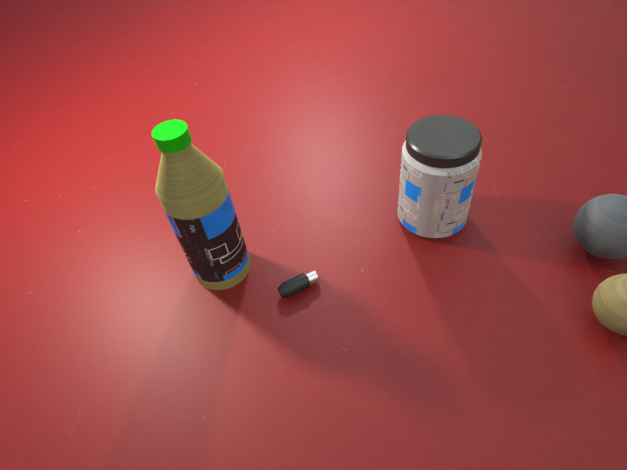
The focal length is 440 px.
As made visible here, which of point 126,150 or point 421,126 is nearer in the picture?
point 421,126

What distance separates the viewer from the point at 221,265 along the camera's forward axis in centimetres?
45.8

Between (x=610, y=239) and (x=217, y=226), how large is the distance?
380 mm

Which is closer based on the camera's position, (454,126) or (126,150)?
(454,126)

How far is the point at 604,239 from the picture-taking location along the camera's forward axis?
43.3 centimetres

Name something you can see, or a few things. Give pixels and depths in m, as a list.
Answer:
- jar [438, 175]: 0.435 m
- plug [298, 283]: 0.464 m
- bottle [199, 208]: 0.398 m
- ball [603, 226]: 0.432 m

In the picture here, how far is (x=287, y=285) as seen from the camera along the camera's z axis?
1.516 feet

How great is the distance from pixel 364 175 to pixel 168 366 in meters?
0.337

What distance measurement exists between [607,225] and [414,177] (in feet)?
0.623

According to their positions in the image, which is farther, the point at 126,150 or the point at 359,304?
the point at 126,150

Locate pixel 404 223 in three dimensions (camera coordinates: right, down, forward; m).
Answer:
(0.105, -0.013, 0.516)

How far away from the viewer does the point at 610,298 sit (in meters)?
0.389

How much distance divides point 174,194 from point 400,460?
292 mm

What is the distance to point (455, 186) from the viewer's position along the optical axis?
0.445 meters

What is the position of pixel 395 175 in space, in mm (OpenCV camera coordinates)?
(109, -79, 588)

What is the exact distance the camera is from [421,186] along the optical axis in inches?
17.89

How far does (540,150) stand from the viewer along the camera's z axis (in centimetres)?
59.6

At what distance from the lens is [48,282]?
1.696ft
